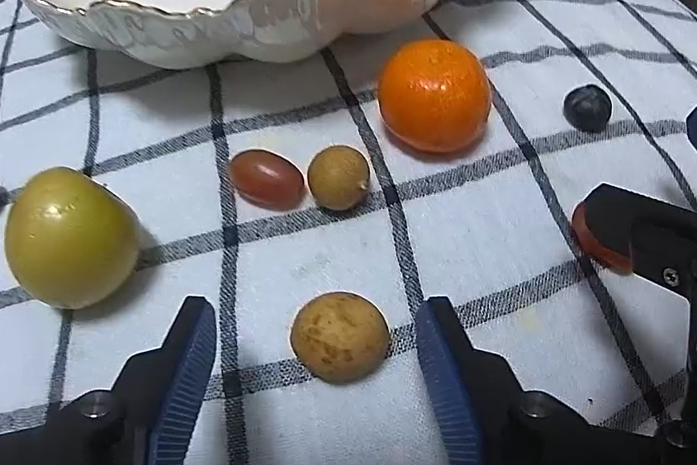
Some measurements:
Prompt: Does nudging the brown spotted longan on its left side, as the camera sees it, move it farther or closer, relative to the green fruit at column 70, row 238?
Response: Farther

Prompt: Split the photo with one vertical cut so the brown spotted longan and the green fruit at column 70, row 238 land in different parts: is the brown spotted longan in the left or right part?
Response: Right

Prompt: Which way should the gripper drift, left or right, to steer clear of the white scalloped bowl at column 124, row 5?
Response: Right

